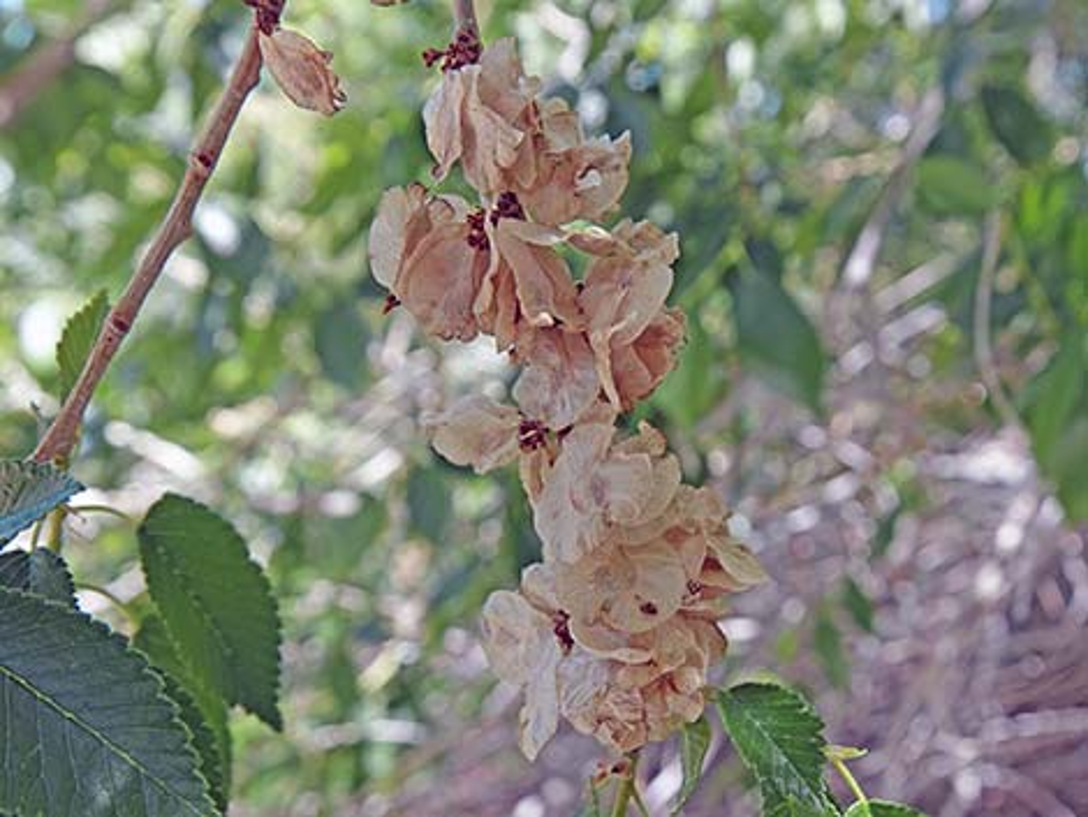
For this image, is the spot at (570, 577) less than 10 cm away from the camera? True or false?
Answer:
False
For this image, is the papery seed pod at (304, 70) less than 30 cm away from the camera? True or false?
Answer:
True
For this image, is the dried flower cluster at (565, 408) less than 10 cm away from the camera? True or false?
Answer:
False
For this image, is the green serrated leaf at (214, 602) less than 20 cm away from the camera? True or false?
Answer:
False
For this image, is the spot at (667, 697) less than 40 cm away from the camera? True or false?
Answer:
True
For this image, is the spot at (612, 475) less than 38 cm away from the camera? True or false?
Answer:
True
